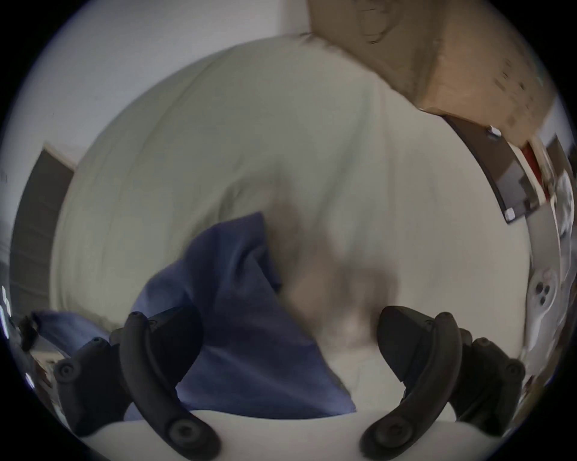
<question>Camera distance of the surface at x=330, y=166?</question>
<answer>97 millimeters</answer>
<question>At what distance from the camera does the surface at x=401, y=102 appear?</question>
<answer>114 millimeters</answer>
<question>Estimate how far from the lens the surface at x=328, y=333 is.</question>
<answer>71 millimeters</answer>
